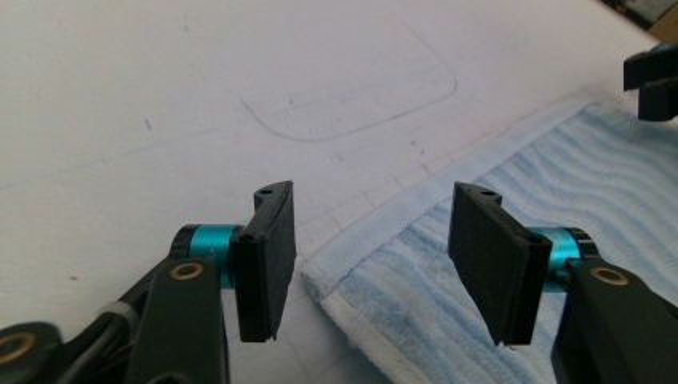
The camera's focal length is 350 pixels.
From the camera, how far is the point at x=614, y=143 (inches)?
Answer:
9.5
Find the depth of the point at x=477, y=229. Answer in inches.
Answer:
3.5
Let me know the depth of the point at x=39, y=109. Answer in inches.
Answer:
5.2
